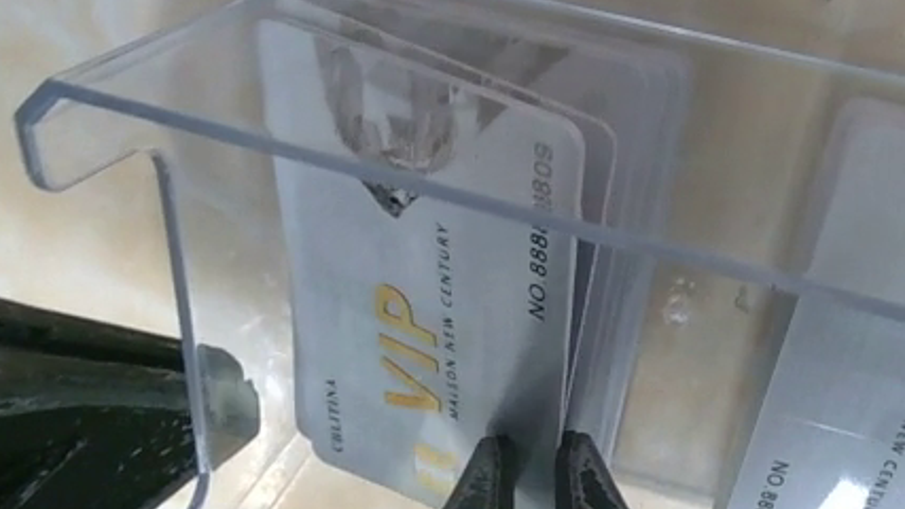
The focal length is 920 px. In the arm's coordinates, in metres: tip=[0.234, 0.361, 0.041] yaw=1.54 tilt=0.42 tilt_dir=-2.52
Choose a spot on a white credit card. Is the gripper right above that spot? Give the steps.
White credit card: at (431, 283)
Spot straight below the gripper: (580, 363)
Error right in the image ~ -0.017 m
Error up in the image ~ 0.028 m
Image right, in the arm's axes = (cos(yaw), sin(yaw)) = (cos(1.54), sin(1.54)) = (0.031, 1.000)
Image up, in the arm's axes = (-sin(yaw), cos(yaw)) = (-1.000, 0.031)
Move = error right * image right + error up * image up = -0.017 * (0.031, 1.000) + 0.028 * (-1.000, 0.031) = (-0.029, -0.016) m
Goal = tip + move = (0.234, 0.361) + (-0.029, -0.016) = (0.205, 0.345) m
Distance to move = sqrt((-0.029)**2 + (-0.016)**2) = 0.033 m
Lined up (within 0.02 m)? 0.033 >= 0.02, so no
